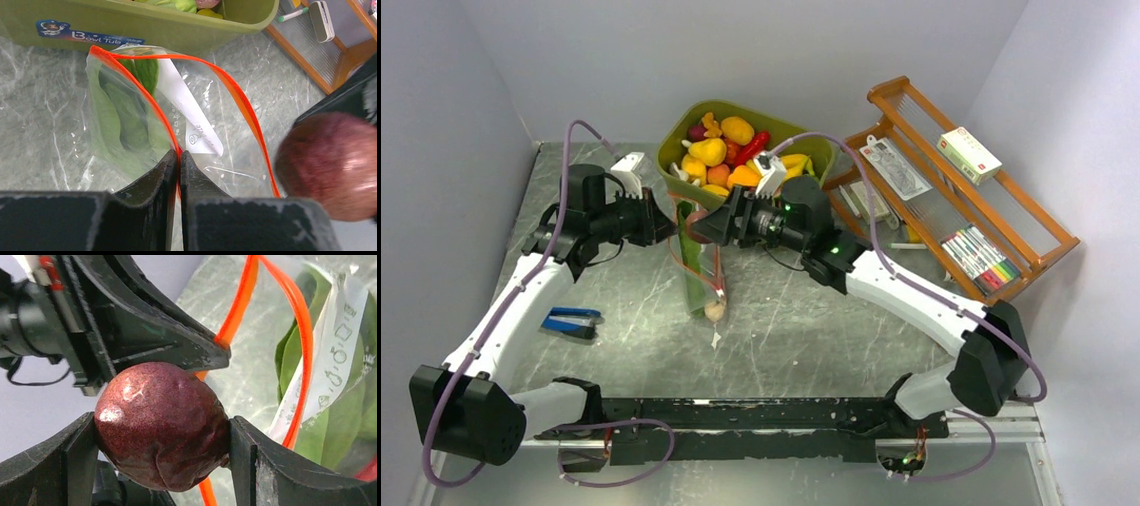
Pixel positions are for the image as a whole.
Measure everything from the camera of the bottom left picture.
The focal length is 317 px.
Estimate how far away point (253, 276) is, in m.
0.21
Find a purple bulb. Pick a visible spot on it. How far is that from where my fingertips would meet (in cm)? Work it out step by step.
Where the fingertips would meet: at (165, 421), depth ≈ 14.9 cm
Purple bulb: at (163, 427), depth ≈ 12.0 cm
Forward = object depth - fingertip depth = 12.0 - 14.9 = -2.9 cm
Right of the fingertips ≈ 0.0 cm
Down from the fingertips ≈ -0.1 cm
Straight-line distance = sqrt(forward^2 + right^2 + down^2) = sqrt((-2.9)^2 + 0.0^2 + (-0.1)^2) = 2.9 cm
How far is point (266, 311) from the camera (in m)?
0.50
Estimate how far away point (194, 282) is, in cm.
66.2
